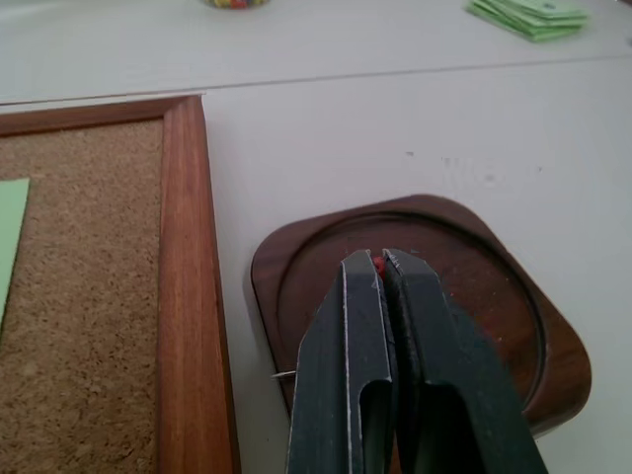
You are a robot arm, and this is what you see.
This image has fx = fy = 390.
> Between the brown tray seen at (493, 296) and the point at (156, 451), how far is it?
around 115 millimeters
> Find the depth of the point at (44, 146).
around 183 millimeters
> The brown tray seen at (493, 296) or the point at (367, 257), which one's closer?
the point at (367, 257)
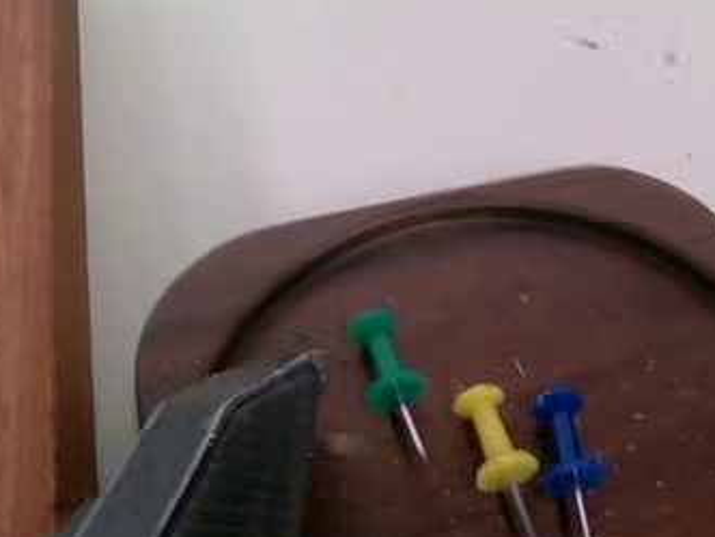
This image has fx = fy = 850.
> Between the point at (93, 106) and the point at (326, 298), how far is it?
around 68 millimeters
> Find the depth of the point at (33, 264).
around 132 millimeters
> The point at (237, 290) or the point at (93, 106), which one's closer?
the point at (237, 290)
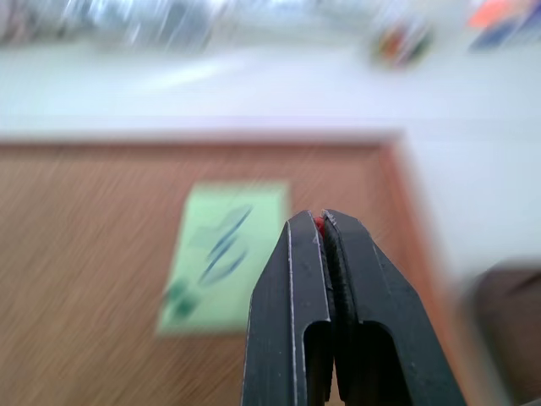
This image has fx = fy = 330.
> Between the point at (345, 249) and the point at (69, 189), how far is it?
around 191 millimeters
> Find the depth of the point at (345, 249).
around 72 millimeters
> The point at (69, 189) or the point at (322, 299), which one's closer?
the point at (322, 299)
